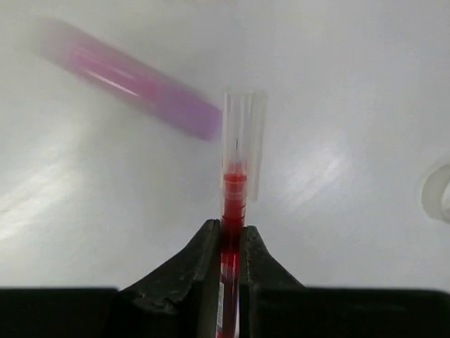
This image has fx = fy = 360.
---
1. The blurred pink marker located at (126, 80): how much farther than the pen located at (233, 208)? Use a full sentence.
Subtracting the depth of the pen located at (233, 208) from that of the blurred pink marker located at (126, 80) gives 94 mm.
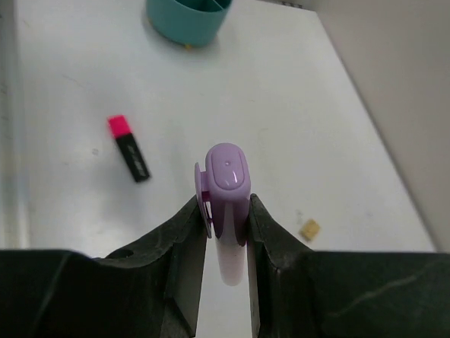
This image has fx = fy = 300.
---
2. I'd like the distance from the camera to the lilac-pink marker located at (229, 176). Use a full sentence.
The lilac-pink marker located at (229, 176) has a depth from the camera of 100 mm.
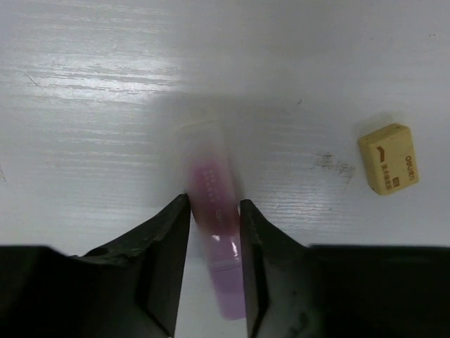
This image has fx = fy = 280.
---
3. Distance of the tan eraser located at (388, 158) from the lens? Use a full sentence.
In camera coordinates, the tan eraser located at (388, 158) has a depth of 139 mm.
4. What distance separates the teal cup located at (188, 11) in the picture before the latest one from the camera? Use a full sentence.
The teal cup located at (188, 11) in the picture before the latest one appears at a camera distance of 485 mm.
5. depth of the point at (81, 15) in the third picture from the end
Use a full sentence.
The z-distance from the camera to the point at (81, 15) in the third picture from the end is 217 mm.
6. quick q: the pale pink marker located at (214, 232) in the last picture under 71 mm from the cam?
Nope
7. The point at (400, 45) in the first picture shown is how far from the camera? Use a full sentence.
The photo places the point at (400, 45) in the first picture shown at a depth of 280 mm.
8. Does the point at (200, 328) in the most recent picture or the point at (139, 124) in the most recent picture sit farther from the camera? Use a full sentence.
Of the point at (200, 328) in the most recent picture and the point at (139, 124) in the most recent picture, the one farther from the camera is the point at (200, 328) in the most recent picture.
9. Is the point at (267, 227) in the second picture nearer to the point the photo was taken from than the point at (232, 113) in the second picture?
Yep
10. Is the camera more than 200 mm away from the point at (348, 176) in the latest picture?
Nope
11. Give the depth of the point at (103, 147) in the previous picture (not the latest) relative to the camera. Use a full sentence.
The depth of the point at (103, 147) in the previous picture (not the latest) is 433 mm.
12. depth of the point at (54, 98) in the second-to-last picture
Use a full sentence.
Seen from the camera, the point at (54, 98) in the second-to-last picture lies at a depth of 435 mm.
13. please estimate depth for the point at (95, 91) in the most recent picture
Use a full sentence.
By my estimate, the point at (95, 91) in the most recent picture is 128 mm from the camera.
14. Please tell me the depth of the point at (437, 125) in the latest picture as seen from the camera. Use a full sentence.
The depth of the point at (437, 125) in the latest picture is 147 mm.
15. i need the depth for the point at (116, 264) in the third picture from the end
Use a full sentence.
Measured from the camera, the point at (116, 264) in the third picture from the end is 244 mm away.
